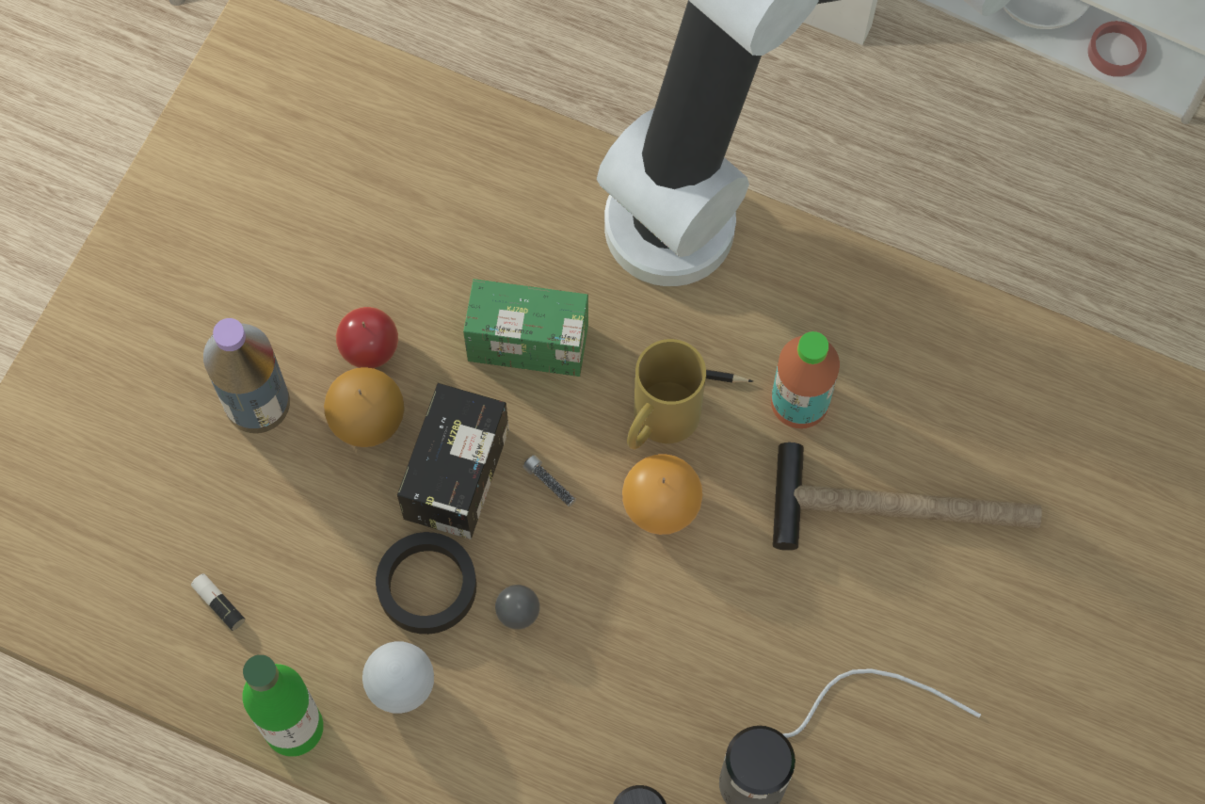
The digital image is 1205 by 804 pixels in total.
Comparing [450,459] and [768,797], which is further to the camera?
[450,459]

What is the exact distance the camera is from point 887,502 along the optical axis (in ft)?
7.174

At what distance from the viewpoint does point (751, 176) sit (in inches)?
134.21

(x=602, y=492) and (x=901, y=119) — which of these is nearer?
(x=602, y=492)

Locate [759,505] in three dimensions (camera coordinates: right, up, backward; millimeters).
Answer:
(164, -108, -2212)

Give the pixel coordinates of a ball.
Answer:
(398,677)

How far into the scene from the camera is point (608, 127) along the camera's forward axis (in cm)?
344.1

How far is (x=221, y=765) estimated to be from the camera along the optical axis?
306.0cm

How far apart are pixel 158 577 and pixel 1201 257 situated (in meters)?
1.881

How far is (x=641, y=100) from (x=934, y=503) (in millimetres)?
1434

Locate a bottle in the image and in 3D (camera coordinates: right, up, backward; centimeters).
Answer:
(805, 380), at (20.5, 2.1, -213.6)

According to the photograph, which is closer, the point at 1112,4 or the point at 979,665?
the point at 979,665

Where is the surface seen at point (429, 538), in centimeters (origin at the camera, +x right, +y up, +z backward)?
(-17.8, -14.0, -217.3)

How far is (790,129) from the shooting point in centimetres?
344.0

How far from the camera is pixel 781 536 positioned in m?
2.173

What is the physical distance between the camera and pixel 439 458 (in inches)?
84.43

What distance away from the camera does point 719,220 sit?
7.330ft

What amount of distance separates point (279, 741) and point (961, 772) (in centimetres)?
67.6

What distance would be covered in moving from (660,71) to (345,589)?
60.59 inches
